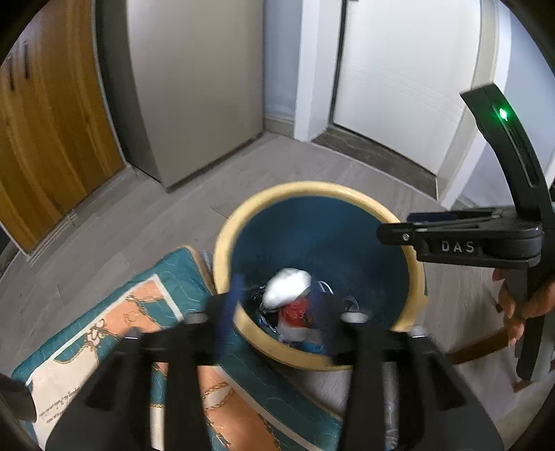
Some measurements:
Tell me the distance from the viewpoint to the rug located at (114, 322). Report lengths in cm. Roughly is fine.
Its depth is about 19 centimeters.

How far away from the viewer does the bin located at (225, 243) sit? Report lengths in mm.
The camera is 244 millimeters from the bin located at (225, 243).

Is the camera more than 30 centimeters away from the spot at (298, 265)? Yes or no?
Yes

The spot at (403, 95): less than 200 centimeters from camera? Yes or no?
Yes

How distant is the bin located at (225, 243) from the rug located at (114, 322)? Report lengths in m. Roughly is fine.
They're about 0.18 meters apart.

